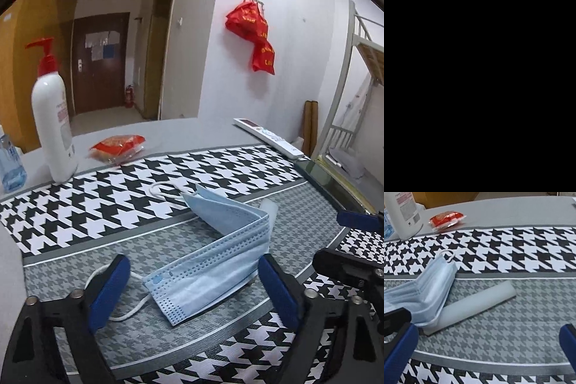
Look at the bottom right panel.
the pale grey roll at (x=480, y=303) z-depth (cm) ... 17.7
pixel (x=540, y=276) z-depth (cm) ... 19.8
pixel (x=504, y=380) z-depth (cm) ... 12.8
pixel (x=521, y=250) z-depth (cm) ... 23.6
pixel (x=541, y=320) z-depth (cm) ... 15.9
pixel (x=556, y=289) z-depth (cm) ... 17.9
